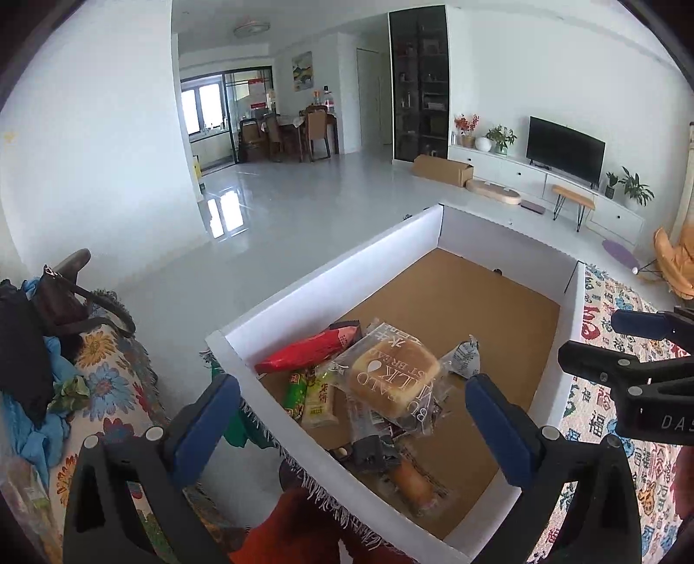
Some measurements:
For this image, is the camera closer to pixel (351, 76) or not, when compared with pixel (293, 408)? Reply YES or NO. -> NO
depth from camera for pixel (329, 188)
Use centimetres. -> ~258.8 cm
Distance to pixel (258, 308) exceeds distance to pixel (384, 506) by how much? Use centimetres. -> ~17.7 cm
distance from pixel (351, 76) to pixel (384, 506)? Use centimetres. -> ~479.1 cm
